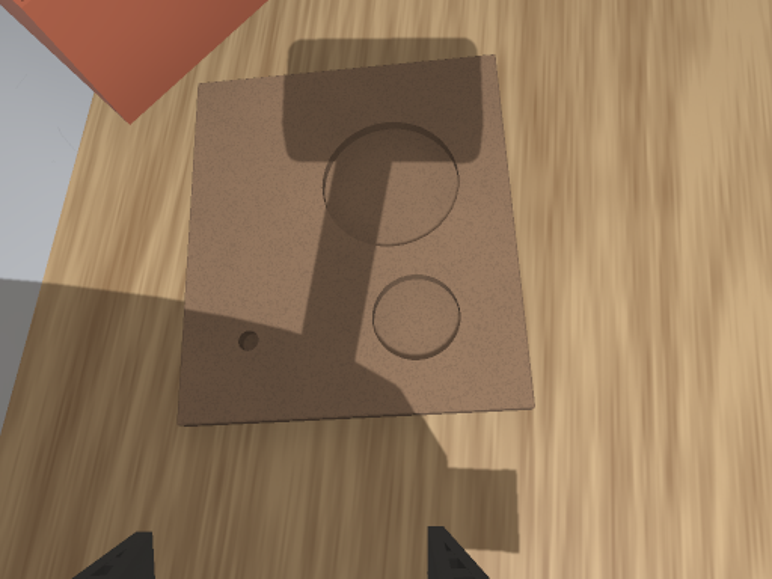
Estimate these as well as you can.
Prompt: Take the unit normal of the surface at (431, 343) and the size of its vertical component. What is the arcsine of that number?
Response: 90°

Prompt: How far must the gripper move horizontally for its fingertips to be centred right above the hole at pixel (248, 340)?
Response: 3 in

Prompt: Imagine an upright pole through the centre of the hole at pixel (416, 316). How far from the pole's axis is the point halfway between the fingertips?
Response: 3 in

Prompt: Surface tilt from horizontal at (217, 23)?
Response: 90°

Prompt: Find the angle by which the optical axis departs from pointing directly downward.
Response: 18°

